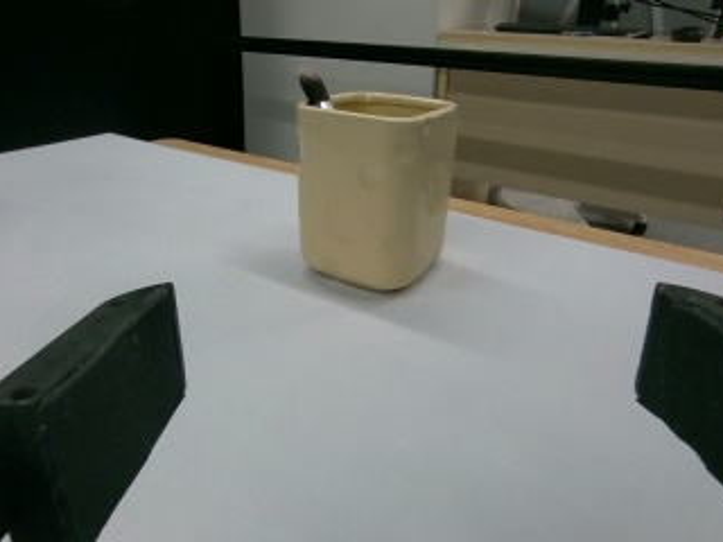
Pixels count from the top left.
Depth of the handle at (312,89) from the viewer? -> around 294 millimetres
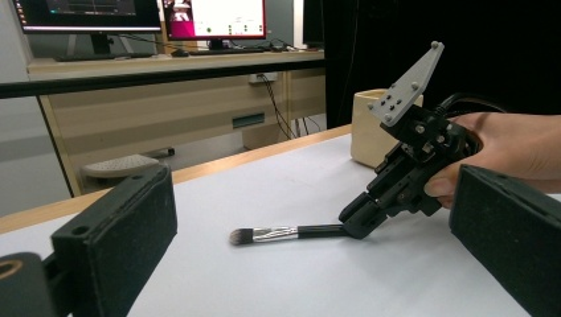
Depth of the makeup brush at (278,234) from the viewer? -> around 289 millimetres
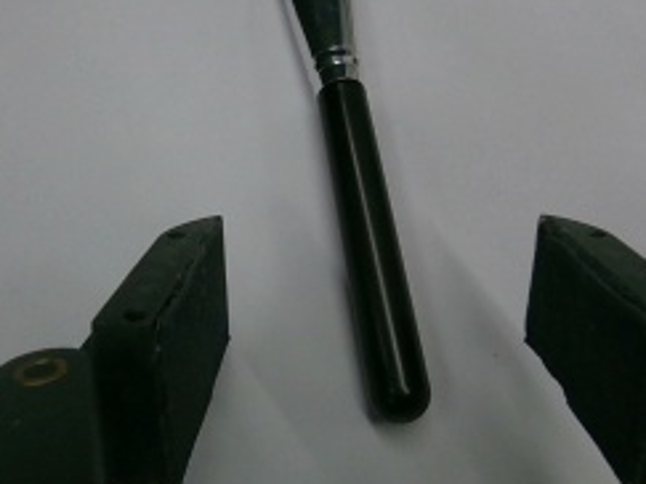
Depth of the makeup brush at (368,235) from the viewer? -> around 119 millimetres
